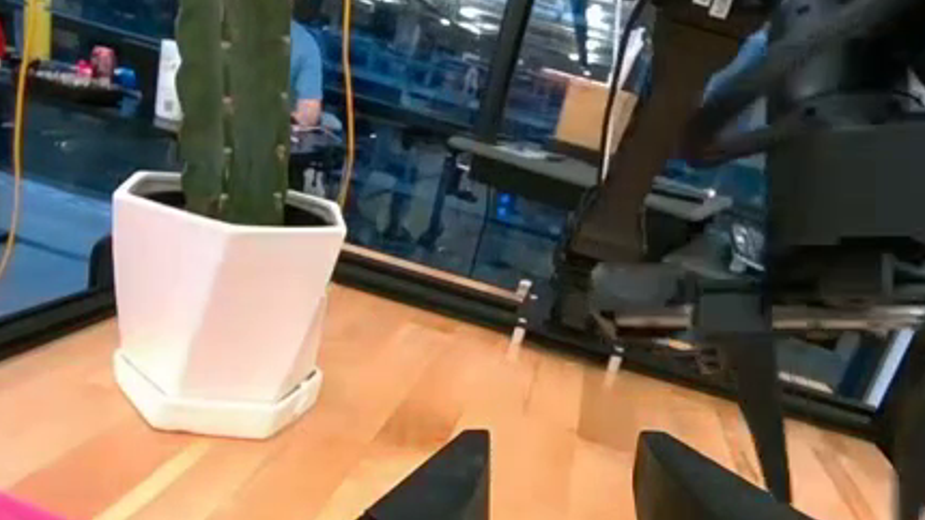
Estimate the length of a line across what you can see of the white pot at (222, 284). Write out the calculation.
True size ~ 12.0 cm
Opposite edges: (117, 294), (321, 324)
Size in pixels = sqrt((321 - 117)**2 + (324 - 294)**2) = 206 px
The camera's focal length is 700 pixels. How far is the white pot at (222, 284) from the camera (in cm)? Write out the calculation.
Depth = focal length * true size / size in pixels = 700 * 12.0 / 206 = 40.8 cm
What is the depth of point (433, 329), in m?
0.72
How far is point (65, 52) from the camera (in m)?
2.52
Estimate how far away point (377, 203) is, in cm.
349.0
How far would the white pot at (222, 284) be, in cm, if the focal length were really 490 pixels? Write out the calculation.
Depth = focal length * true size / size in pixels = 490 * 12.0 / 206 = 28.5 cm
